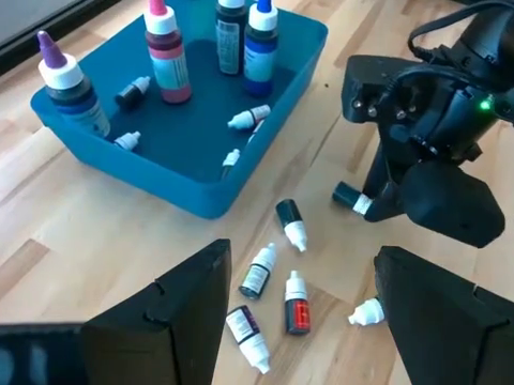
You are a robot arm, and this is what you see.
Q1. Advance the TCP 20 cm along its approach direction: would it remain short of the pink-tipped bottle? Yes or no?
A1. yes

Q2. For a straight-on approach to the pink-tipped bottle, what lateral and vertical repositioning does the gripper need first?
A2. 12.0 cm left and 8.8 cm up

